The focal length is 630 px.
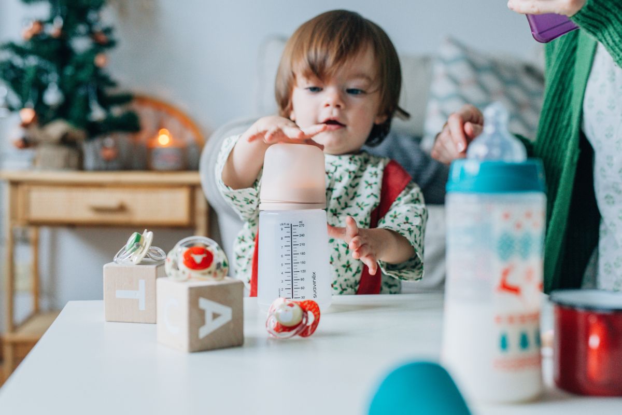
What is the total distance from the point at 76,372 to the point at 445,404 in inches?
11.5

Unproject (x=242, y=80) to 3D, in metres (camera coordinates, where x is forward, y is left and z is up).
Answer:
(2.59, 0.28, 0.52)

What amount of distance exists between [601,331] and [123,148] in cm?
231

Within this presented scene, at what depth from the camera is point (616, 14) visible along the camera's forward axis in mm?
687

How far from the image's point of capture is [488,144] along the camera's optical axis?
0.41 metres

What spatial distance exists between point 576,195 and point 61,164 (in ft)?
5.91

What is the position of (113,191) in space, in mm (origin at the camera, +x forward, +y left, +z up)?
(2113, 662, 53)

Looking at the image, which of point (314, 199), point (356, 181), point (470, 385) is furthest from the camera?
point (356, 181)

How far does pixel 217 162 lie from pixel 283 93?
0.20 m

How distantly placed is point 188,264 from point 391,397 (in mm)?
256

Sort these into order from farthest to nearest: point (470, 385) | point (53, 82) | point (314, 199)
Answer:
point (53, 82), point (314, 199), point (470, 385)

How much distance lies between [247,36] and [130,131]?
62 centimetres

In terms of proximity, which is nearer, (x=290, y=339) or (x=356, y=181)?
(x=290, y=339)

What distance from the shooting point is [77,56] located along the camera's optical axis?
7.33 feet

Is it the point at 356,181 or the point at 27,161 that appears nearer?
the point at 356,181

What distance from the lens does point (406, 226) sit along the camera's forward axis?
90cm

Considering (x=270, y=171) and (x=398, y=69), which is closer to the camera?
(x=270, y=171)

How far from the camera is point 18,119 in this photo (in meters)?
2.47

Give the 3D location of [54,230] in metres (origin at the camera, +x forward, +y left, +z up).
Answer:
(2.54, 1.04, -0.09)

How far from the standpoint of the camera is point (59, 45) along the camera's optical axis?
224cm

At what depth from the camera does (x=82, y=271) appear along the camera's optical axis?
2.55 metres

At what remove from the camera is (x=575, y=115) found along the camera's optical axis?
101 centimetres

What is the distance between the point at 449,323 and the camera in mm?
406
